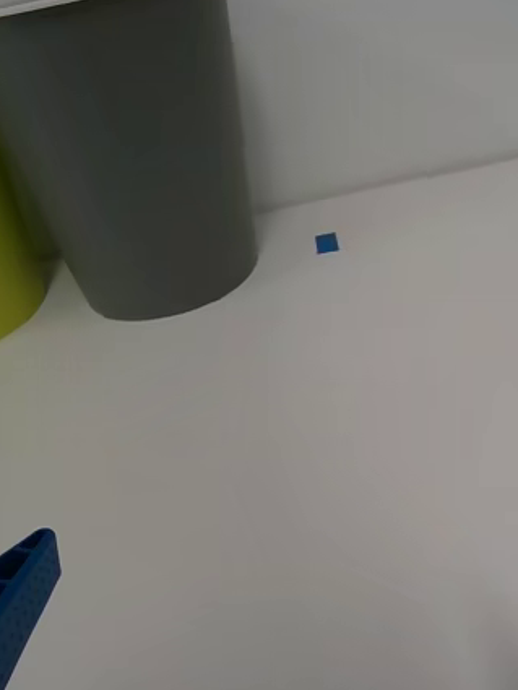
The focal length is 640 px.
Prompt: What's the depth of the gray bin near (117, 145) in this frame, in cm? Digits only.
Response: 43.1

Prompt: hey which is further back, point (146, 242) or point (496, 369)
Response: point (146, 242)

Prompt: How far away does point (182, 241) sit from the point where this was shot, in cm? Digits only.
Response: 48.4

